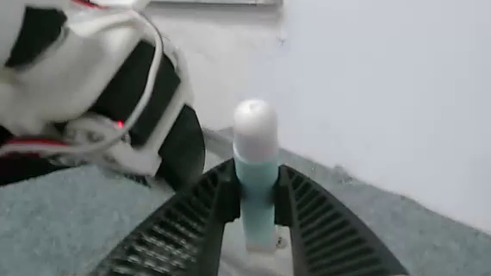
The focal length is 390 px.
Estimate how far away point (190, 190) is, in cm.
10.4
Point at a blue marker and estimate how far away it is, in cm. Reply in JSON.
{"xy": [255, 120], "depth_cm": 10.6}
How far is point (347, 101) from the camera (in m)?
0.514
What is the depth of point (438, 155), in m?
0.446
